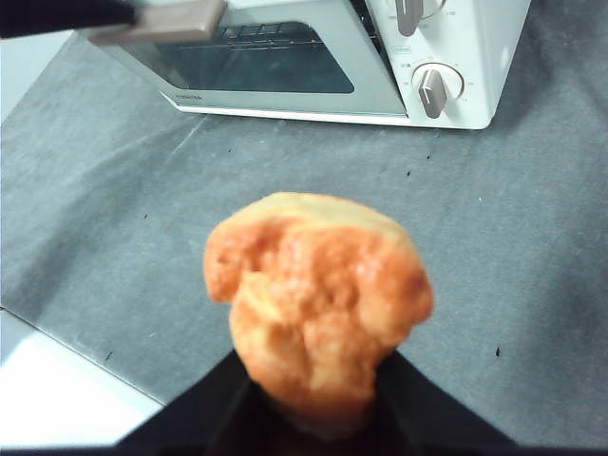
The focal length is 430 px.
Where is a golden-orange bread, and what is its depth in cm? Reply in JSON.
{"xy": [318, 295], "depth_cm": 8.0}
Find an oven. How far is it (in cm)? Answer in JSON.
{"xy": [456, 39], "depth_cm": 26.7}
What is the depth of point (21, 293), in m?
0.516
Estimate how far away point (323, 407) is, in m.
0.079
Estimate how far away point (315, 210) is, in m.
0.096
